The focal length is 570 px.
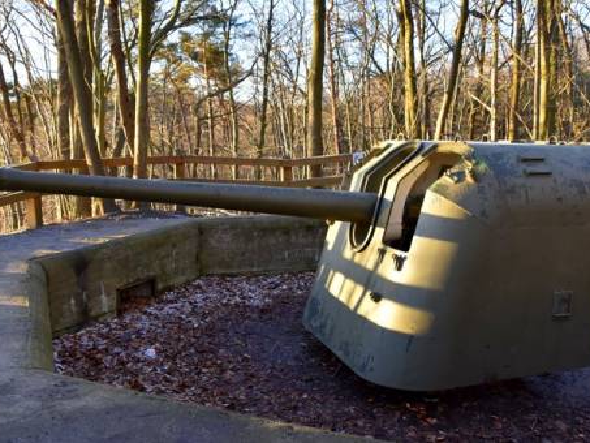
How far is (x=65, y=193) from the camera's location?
3.60 meters

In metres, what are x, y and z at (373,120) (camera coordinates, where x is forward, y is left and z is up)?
(25.91, -3.55, 4.58)

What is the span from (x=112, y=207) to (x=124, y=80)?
221cm

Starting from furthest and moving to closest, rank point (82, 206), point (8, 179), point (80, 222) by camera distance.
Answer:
point (82, 206), point (80, 222), point (8, 179)

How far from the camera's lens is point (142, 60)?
9.05m

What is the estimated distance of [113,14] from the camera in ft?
30.1

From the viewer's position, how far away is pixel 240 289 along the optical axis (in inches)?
277

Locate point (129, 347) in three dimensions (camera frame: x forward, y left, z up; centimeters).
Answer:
(499, 143, -109)

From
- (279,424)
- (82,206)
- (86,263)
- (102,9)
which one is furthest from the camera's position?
(102,9)

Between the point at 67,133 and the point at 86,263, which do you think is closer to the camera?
the point at 86,263

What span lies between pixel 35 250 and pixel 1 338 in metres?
2.85

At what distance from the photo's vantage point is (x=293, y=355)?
16.6 feet

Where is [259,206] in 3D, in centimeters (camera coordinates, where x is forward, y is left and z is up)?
(403, 25, 11)

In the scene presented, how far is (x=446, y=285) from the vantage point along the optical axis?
380 centimetres

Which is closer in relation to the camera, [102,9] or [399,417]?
[399,417]

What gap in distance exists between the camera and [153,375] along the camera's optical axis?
14.7 feet

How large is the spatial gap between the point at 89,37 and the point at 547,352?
9803 millimetres

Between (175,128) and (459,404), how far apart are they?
88.9 feet

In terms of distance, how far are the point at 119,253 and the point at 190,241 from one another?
1359 millimetres

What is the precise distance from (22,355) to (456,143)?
3.04 meters

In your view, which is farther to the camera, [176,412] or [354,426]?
[354,426]

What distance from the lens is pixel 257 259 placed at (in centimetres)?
771

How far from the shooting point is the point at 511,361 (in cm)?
396
